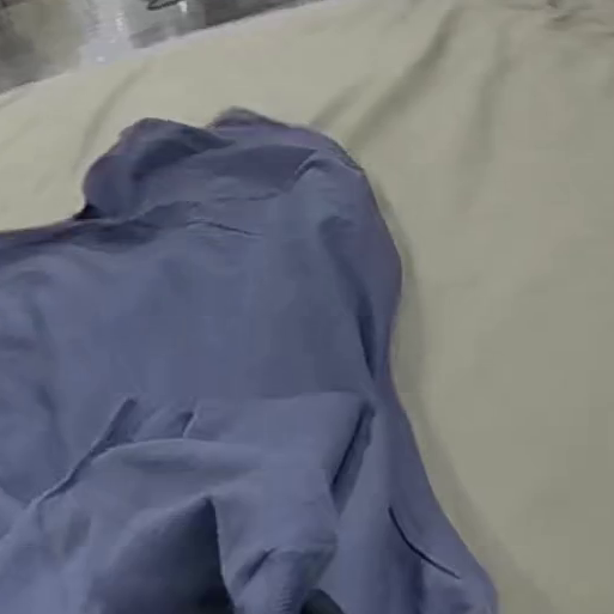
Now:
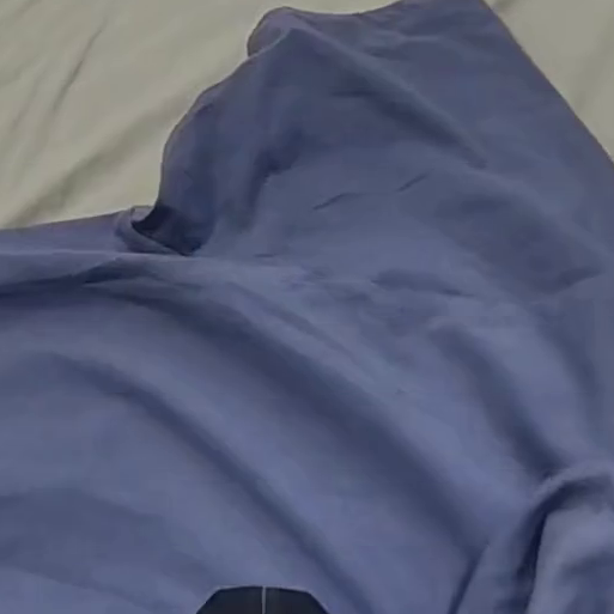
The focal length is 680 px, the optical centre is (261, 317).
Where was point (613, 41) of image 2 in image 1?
[404, 225]
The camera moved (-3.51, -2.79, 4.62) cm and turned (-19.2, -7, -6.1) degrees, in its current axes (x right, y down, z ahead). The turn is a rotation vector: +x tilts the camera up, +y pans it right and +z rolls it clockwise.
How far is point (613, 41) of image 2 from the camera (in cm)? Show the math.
In image 1: (404, 225)
Lens distortion: too large to triangulate
Depth by eye ≈ 29.5 cm
